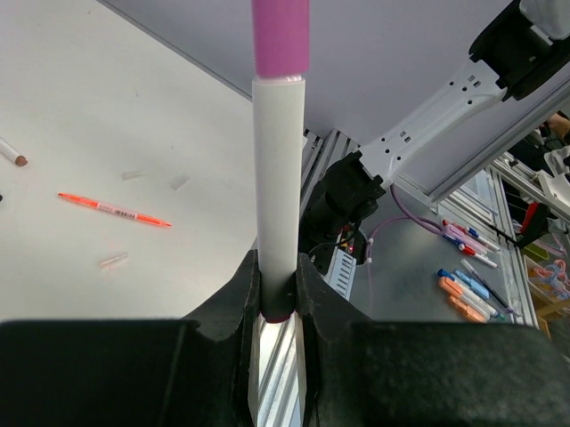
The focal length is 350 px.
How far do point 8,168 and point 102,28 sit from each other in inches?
14.98

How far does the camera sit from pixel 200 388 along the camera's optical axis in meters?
0.05

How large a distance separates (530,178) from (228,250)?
4.132ft

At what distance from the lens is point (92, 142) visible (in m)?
0.49

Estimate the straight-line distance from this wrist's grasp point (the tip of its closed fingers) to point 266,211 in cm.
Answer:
5.8

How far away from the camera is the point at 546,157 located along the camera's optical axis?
130.8cm

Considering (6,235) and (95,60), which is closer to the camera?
(6,235)

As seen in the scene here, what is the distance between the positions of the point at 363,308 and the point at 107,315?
36.3cm

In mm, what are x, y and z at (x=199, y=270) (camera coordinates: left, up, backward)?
(113, -71, -454)

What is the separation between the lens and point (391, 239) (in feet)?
2.23

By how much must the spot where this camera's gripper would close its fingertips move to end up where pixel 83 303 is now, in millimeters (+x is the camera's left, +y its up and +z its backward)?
(215, -74, -218)

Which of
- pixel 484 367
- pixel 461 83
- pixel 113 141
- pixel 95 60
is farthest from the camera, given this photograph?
pixel 95 60

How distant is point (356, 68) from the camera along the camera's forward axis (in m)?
0.72

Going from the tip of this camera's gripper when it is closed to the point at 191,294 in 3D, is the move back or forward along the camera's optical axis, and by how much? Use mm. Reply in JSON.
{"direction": "forward", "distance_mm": 280}

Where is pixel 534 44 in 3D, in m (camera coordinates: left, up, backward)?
(-0.283, 0.196, -0.391)

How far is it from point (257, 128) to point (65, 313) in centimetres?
37.1

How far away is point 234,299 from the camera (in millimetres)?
93

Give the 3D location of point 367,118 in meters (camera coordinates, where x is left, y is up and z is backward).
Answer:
(-0.183, 0.222, -0.783)

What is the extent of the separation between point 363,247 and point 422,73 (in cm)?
37.1

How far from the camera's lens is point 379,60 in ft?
2.27

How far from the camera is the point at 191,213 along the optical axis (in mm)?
499

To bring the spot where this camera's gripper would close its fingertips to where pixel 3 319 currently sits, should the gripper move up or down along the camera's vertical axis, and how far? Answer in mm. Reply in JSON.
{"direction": "down", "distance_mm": 79}

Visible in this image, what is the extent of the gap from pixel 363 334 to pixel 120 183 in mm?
497

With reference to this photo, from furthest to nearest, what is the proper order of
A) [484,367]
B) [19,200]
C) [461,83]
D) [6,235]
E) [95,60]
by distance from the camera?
[95,60] > [461,83] > [19,200] > [6,235] > [484,367]

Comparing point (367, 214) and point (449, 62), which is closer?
point (367, 214)

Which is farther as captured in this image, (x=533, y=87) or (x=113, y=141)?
(x=113, y=141)

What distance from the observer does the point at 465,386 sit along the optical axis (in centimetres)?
3.0
